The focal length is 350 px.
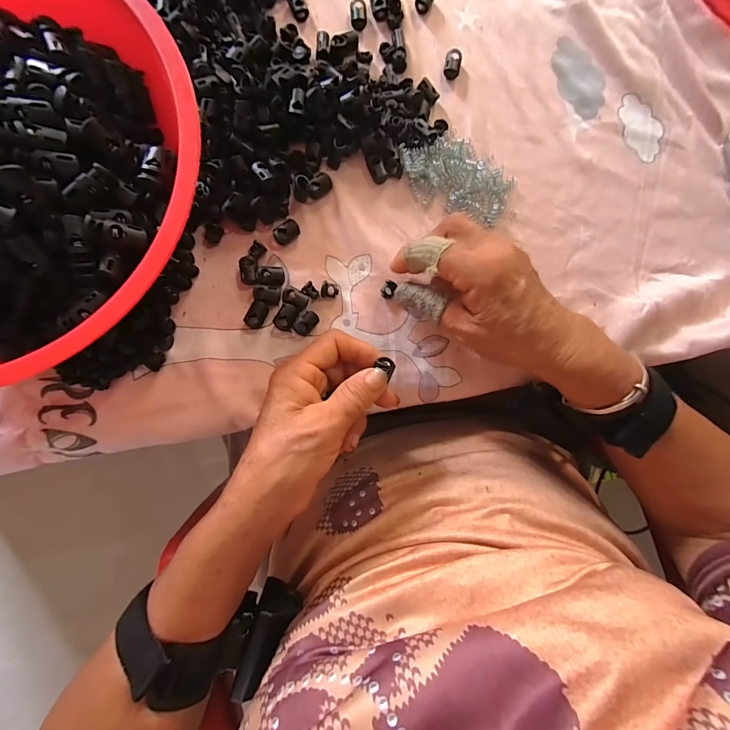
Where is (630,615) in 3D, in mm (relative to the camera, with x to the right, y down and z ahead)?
(131, 123, 171)

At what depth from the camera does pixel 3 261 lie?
17.6cm

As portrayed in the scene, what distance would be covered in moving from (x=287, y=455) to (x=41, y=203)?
18.1 cm

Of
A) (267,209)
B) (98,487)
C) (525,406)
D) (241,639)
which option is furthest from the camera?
(98,487)

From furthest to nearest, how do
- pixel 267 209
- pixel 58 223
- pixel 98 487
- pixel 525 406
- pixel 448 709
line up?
pixel 98 487
pixel 525 406
pixel 267 209
pixel 58 223
pixel 448 709

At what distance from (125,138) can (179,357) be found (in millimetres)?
140

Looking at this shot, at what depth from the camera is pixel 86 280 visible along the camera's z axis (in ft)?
0.623

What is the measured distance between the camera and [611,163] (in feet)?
1.073

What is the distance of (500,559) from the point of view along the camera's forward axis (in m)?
0.205

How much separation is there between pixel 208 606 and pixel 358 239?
0.270m

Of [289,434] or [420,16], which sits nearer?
[289,434]

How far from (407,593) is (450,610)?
24 millimetres

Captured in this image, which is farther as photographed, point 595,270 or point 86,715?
point 595,270

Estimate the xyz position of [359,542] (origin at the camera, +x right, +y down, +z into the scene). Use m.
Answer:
(-0.004, 0.124, 0.243)

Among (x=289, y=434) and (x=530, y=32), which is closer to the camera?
(x=289, y=434)

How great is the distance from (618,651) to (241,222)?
338mm

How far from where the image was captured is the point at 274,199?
0.883 feet

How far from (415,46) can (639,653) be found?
445 mm

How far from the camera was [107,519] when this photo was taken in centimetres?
86.3

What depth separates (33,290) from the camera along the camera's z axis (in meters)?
0.185

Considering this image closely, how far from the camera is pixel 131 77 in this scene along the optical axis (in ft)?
0.685

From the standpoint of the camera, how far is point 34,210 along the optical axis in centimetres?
17.5

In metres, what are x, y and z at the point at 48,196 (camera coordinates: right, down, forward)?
(-0.164, -0.087, 0.180)
